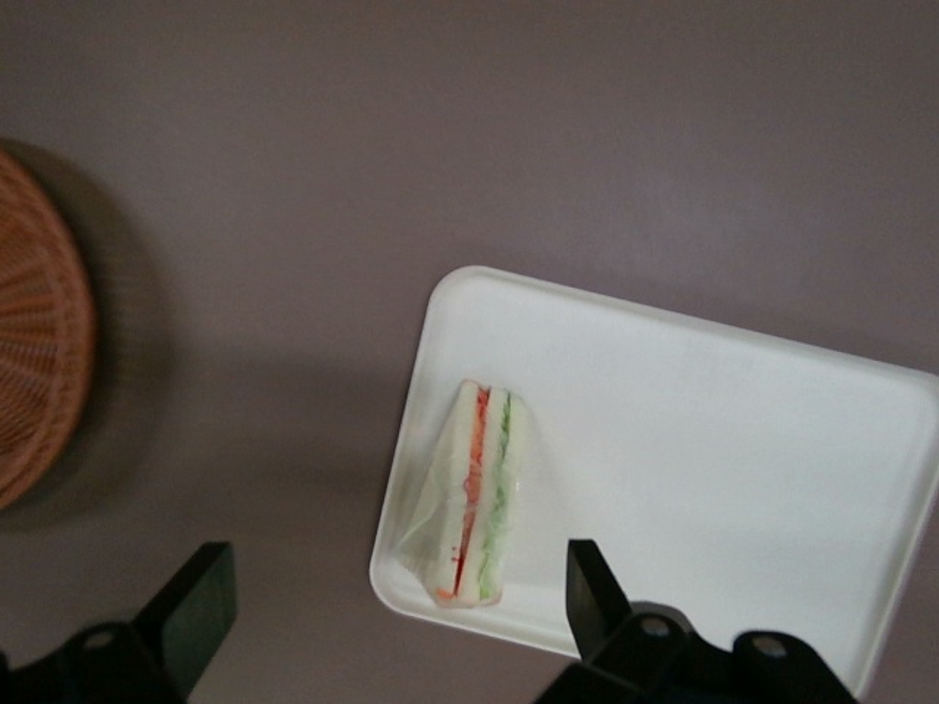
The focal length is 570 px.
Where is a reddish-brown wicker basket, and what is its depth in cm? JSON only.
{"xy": [37, 382], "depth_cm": 41.1}
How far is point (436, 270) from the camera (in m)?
0.413
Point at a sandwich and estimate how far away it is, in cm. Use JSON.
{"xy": [483, 492], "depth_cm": 41.4}
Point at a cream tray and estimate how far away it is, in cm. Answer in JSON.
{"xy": [704, 442], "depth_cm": 41.5}
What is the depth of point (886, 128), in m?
0.389
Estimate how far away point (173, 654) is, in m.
0.112
